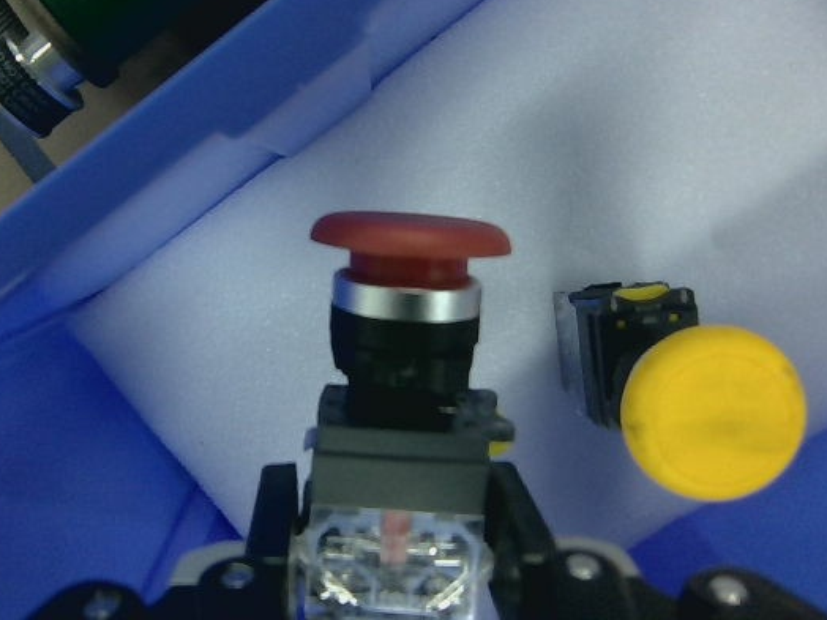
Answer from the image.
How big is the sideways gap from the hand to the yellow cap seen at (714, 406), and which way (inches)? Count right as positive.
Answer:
3.2
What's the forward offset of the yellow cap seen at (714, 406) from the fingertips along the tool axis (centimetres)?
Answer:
2.2
